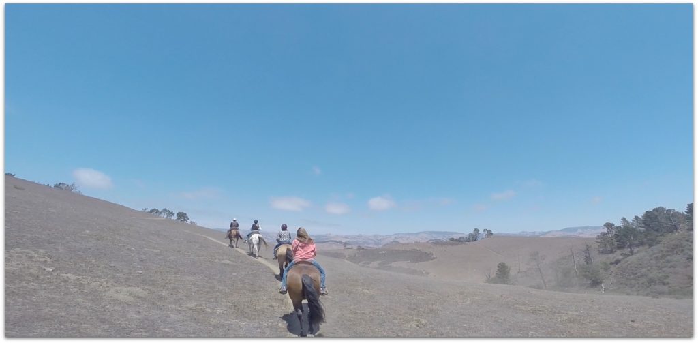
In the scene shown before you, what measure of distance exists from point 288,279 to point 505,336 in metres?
5.20

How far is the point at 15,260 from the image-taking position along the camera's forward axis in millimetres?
9523

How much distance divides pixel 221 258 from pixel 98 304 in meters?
8.66

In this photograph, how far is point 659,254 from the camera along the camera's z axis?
25281 mm

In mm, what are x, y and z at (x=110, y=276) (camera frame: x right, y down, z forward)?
(-6950, 3053, 9914)

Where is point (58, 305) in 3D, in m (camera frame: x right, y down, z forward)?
(-6.01, 2.78, 7.05)

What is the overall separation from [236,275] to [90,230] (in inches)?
352

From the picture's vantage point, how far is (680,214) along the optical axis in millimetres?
45625

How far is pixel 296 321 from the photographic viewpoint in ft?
27.3

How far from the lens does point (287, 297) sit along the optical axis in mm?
10602

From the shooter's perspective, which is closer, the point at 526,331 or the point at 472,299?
the point at 526,331

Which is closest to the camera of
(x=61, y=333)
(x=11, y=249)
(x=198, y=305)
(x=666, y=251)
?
(x=61, y=333)

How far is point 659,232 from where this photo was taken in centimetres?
4081

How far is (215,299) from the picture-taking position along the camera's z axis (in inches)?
367

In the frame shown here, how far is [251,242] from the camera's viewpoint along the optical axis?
18.3 m

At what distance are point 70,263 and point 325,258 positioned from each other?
66.3 ft

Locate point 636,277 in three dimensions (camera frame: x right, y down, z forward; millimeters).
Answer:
(19599, 7207, 23250)

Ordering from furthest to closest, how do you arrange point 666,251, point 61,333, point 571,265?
point 571,265
point 666,251
point 61,333

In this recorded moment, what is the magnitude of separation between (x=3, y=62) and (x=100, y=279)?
5.83 m

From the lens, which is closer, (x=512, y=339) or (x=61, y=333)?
(x=61, y=333)

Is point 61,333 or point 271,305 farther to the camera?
point 271,305

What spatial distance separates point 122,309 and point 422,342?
649cm

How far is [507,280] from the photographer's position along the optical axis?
3055cm
